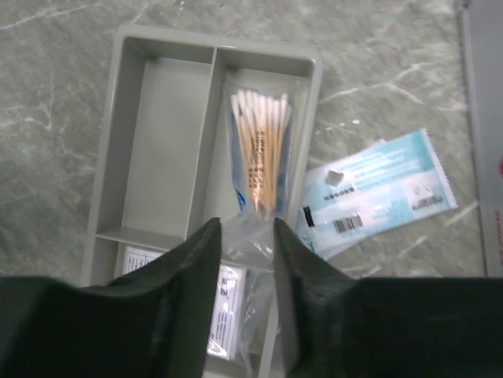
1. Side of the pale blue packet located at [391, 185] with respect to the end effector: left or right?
Right.
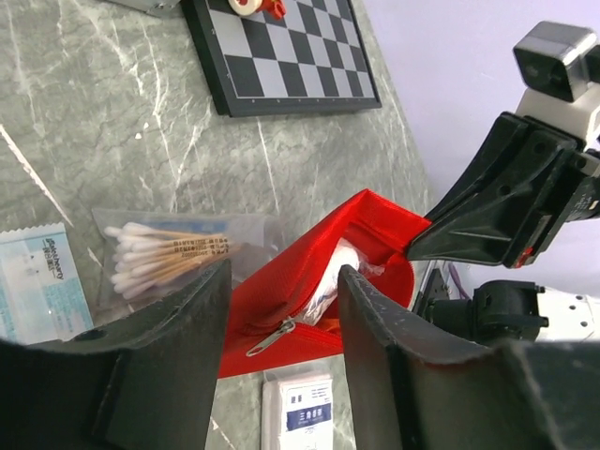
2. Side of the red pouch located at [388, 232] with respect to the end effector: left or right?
Right.
